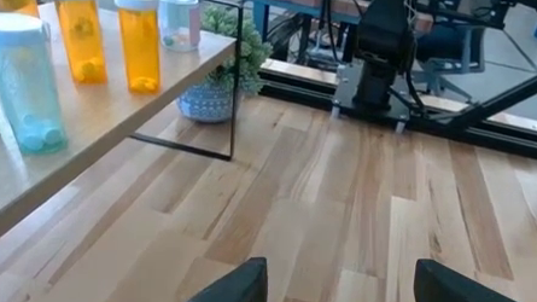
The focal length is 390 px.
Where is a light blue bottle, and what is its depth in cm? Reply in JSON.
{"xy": [9, 33], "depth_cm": 16.9}
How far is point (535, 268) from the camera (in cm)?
41.9
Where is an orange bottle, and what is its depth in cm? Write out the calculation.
Position in the image: (142, 11)
Endpoints: (122, 41), (158, 40)
Size in pixels = √((158 − 122)² + (41 − 40)²) = 36 px
Actual size ≈ 2.3 cm
Distance from the camera = focal length × actual size / size in pixels = 390 × 2.3 / 36 = 24.9 cm
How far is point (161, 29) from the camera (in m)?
0.348
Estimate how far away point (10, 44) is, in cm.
17.1
